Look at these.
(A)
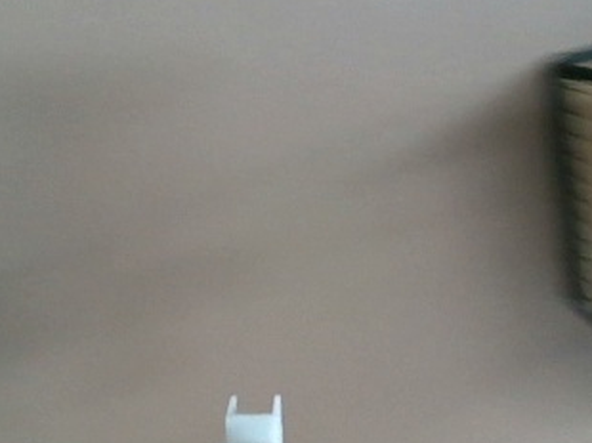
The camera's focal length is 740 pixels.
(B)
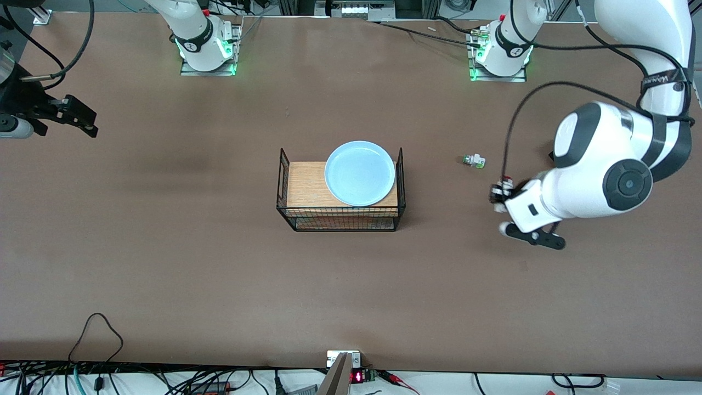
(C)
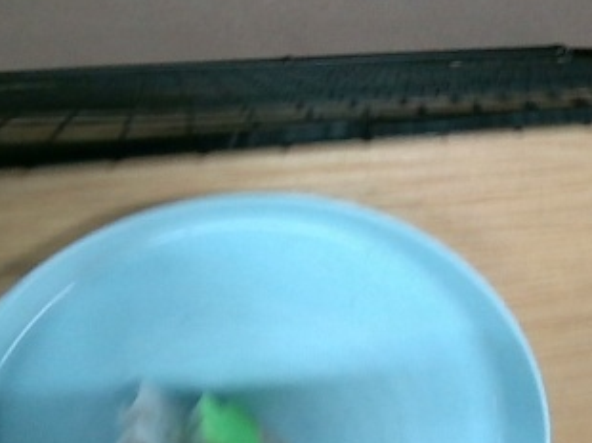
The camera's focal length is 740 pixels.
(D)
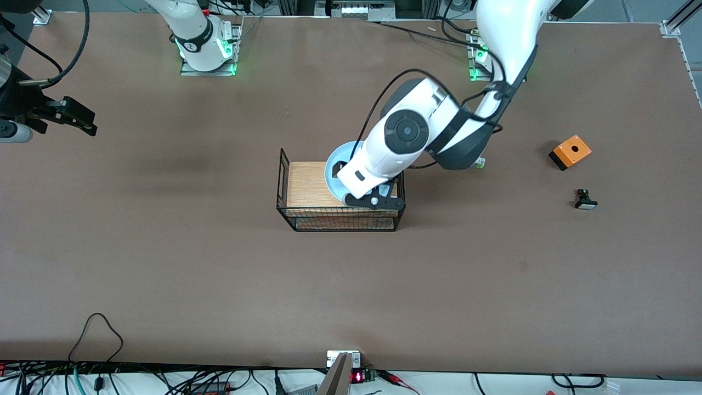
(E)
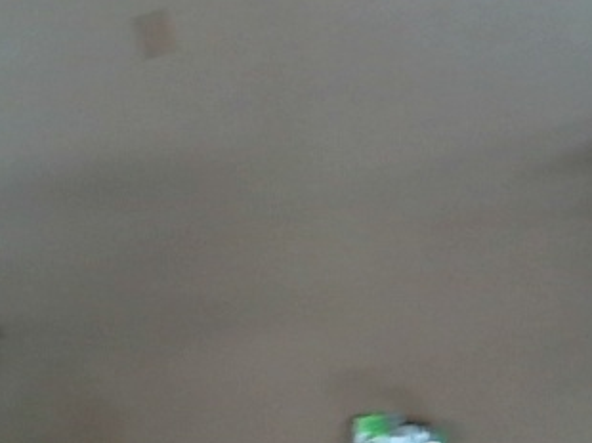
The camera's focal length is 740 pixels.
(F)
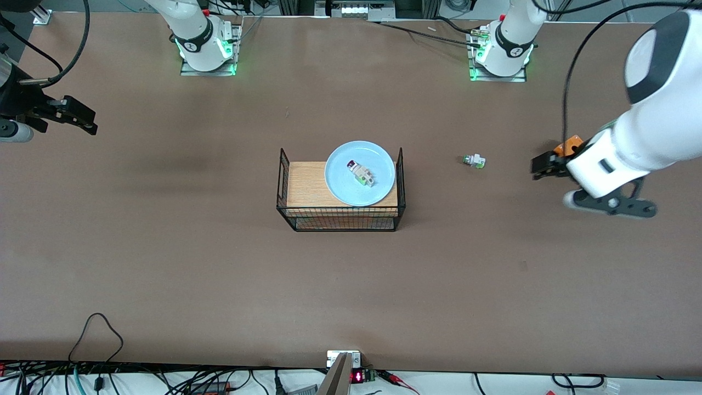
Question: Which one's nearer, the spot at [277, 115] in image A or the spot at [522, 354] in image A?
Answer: spot at [277, 115] in image A

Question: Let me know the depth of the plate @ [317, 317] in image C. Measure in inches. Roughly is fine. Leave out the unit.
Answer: 8

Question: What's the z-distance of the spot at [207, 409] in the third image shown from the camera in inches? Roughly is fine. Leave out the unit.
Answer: 8

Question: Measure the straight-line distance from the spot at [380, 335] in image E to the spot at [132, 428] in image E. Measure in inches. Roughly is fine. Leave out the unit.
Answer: 8

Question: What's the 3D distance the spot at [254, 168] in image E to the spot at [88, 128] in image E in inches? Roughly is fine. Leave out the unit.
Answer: 5

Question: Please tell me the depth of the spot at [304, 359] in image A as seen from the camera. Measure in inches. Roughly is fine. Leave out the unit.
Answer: 17

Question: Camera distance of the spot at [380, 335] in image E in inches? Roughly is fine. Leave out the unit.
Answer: 22

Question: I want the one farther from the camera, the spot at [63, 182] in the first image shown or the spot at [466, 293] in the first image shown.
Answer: spot at [466, 293] in the first image shown

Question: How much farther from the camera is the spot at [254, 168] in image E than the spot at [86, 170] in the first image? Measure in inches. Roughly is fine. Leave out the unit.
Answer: 6

